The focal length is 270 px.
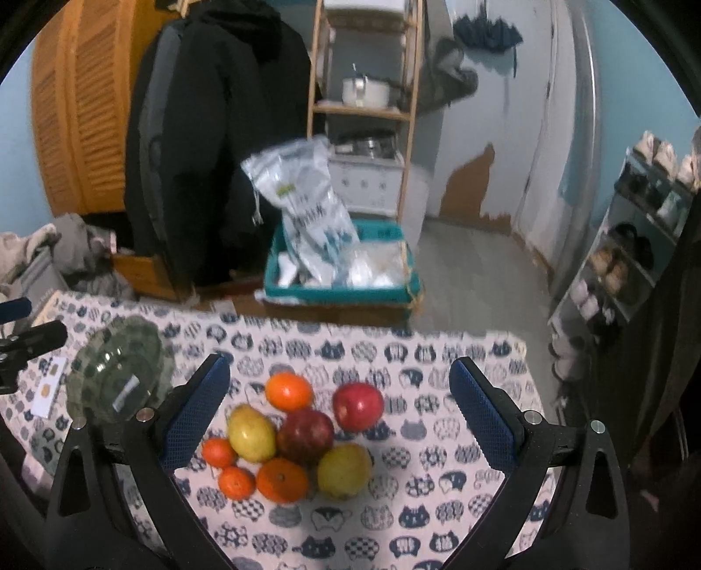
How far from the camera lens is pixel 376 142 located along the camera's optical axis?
2.543 feet

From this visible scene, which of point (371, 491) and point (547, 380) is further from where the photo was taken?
point (547, 380)

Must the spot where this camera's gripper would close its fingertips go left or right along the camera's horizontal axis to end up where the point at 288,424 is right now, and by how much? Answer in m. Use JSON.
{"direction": "left", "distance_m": 0.063}

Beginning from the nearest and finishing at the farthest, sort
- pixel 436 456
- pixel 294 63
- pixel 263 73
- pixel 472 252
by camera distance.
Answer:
pixel 436 456
pixel 263 73
pixel 294 63
pixel 472 252

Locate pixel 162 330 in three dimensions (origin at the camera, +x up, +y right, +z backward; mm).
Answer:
(-89, -337, -433)

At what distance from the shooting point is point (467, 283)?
1205 millimetres

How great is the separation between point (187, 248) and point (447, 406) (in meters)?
0.69

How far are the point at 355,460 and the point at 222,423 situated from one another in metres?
0.20

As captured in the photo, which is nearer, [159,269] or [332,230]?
[332,230]

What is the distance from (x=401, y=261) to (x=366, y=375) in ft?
0.90

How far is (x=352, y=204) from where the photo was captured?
2.594ft

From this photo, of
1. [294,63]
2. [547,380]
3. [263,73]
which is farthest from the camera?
[547,380]

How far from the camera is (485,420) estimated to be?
0.07 metres

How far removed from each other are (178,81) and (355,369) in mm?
731

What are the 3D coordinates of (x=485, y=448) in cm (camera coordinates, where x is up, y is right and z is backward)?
(-5.6, 5.0, -7.0)

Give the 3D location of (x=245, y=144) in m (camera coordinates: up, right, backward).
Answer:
(0.329, -0.222, -0.555)

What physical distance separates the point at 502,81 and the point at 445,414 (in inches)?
66.45

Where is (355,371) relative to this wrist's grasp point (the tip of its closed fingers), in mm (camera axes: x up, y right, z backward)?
(-102, 25, -286)

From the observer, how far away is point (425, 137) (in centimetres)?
92.2

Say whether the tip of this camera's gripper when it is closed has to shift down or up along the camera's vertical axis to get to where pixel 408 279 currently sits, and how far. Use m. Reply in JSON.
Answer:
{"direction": "up", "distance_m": 0.045}

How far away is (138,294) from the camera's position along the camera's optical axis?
95.1 cm

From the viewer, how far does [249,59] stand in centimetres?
47.7

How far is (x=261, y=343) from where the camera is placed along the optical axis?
435 mm

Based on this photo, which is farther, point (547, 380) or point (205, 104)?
point (547, 380)

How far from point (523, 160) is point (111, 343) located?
2.08 metres

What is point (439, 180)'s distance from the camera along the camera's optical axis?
1492 millimetres

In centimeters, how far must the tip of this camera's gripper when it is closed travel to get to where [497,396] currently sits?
7.6
